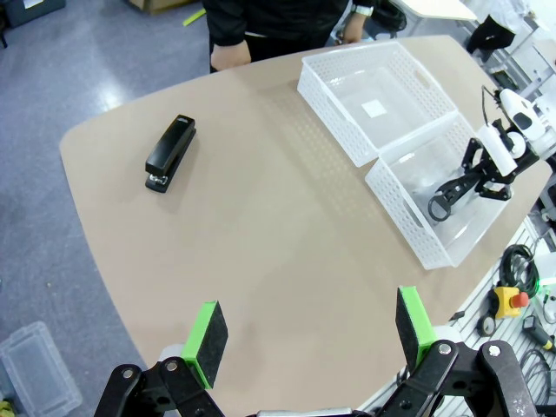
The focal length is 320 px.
[request] In the actual world, the stapler at (x=171, y=153) is how far from pixel (x=126, y=307)?
[reply] 8.5 inches
[request] Estimate how far from the lens pixel (x=395, y=274) is.
[reply] 18.9 inches
[request] Is the stapler at (x=171, y=153) less than 27 inches out from the lens?
[reply] Yep
